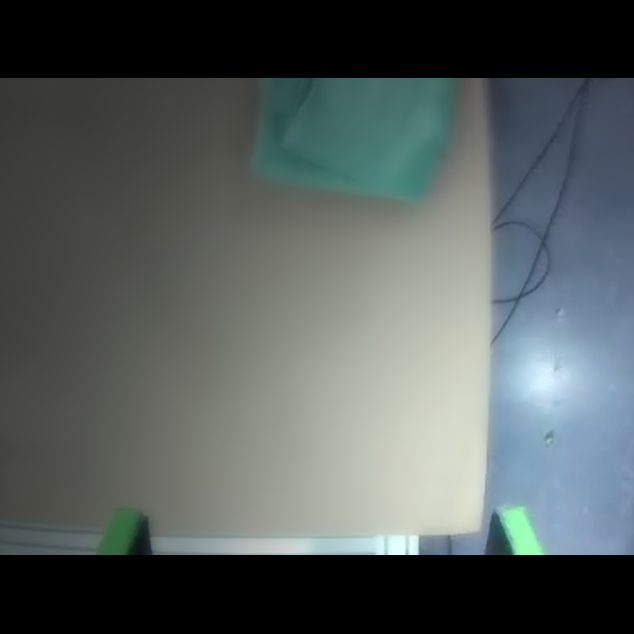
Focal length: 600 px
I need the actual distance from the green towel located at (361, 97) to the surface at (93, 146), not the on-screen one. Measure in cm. 30 centimetres
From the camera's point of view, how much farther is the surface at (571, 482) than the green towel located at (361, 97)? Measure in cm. 96 centimetres
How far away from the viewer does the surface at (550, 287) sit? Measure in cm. 148 centimetres
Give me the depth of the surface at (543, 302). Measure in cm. 149 centimetres
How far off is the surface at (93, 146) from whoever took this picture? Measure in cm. 63 centimetres
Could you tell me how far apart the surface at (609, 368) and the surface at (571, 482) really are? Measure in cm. 33 centimetres
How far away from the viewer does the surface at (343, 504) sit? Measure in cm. 65 centimetres
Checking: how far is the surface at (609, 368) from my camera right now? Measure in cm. 149 centimetres
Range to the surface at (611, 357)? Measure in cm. 148 centimetres
